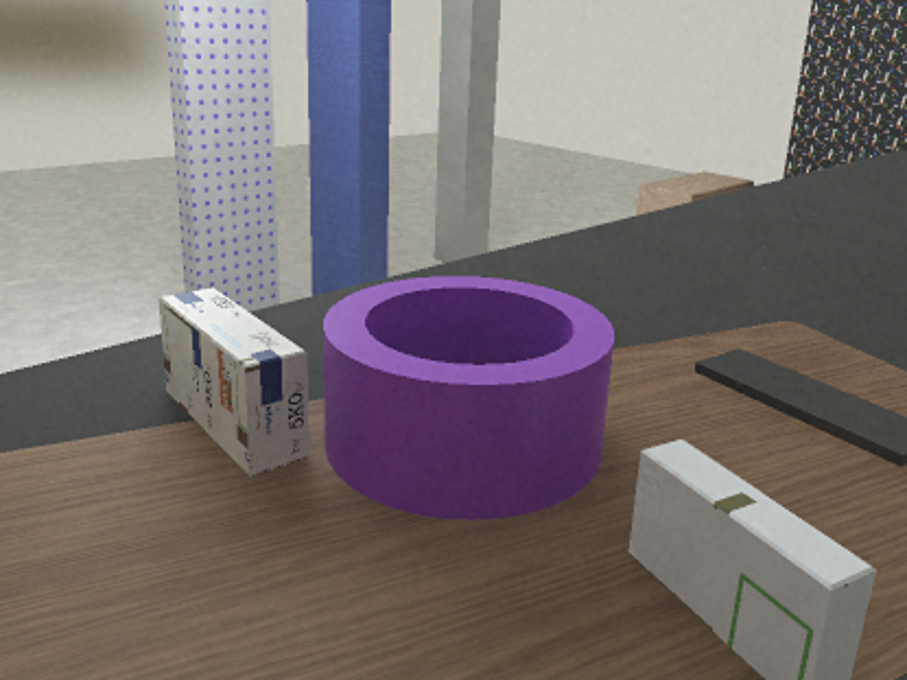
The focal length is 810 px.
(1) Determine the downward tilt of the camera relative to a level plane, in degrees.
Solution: 23 degrees
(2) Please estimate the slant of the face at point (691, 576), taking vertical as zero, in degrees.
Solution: 0 degrees
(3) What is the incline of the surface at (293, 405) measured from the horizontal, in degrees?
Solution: 90 degrees
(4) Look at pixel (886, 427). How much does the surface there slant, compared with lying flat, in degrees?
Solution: 0 degrees
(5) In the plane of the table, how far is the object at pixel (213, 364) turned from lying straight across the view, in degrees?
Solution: 52 degrees
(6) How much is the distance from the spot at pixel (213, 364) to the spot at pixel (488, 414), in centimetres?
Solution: 10cm
